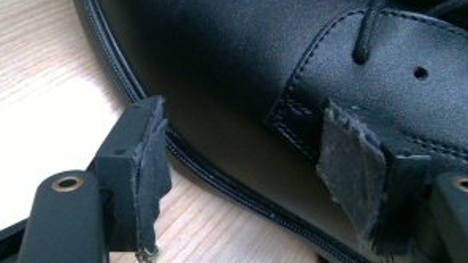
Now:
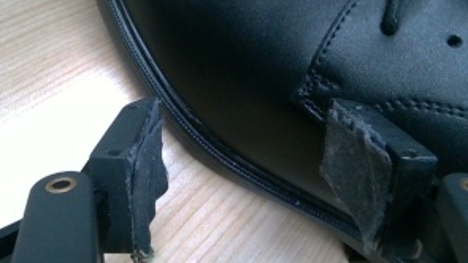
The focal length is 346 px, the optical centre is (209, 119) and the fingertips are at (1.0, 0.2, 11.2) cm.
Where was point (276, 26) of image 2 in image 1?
[253, 48]
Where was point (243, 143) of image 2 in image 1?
[219, 158]
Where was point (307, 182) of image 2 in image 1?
[281, 197]
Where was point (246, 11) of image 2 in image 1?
[224, 32]
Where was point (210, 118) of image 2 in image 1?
[187, 133]
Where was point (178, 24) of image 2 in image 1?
[157, 40]
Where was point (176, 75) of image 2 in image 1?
[155, 90]
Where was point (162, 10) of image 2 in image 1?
[141, 25]
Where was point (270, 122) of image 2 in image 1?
[245, 140]
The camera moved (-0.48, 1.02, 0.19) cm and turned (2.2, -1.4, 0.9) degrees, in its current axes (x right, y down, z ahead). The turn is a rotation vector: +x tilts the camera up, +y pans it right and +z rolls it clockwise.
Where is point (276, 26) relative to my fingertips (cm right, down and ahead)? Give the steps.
In image 1: (253, 48)
Lens distortion: small
Without the rotation = (253, 48) rotated by (-2.2, 1.4, -0.9) degrees = (260, 61)
Shift in y = 61 − 26 = 35 px
Pixels from centre = 61 − 119 = -58 px
Depth = (focal length × move down − pixels from centre × move ahead) ÷ shift = (346 × 1.02 − (-58) × 0.19) ÷ 35 = (352.92 − (-11.02)) ÷ 35 = 363.94 ÷ 35 = 10.4 cm
Right of the camera = (x − centre x) × depth ÷ focal length = (276 − 209) × 10.4 ÷ 346 = 2.0 cm
Down from the camera = (y − centre y) × depth ÷ focal length = (26 − 119) × 10.4 ÷ 346 = -2.8 cm
Offset = (right, down, depth) − fingertips = (2.0, -2.8, 10.4) − (1.0, 0.2, 11.2) = (1.0, -3.0, -0.8) cm
Would the fingertips close on that exact spot? no
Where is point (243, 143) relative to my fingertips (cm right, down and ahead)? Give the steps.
In image 1: (219, 158)
Lens distortion: small
Without the rotation = (219, 158) rotated by (-2.2, 1.4, -0.9) degrees = (228, 171)
Shift in y = 171 − 143 = 28 px
Pixels from centre = 171 − 119 = 52 px
Depth = (focal length × move down − pixels from centre × move ahead) ÷ shift = (346 × 1.02 − 52 × 0.19) ÷ 28 = (352.92 − 9.88) ÷ 28 = 343.04 ÷ 28 = 12.3 cm
Right of the camera = (x − centre x) × depth ÷ focal length = (243 − 209) × 12.3 ÷ 346 = 1.2 cm
Down from the camera = (y − centre y) × depth ÷ focal length = (143 − 119) × 12.3 ÷ 346 = 0.9 cm
Offset = (right, down, depth) − fingertips = (1.2, 0.9, 12.3) − (1.0, 0.2, 11.2) = (0.2, 0.7, 1.1) cm
Would the fingertips close on that exact spot? maybe
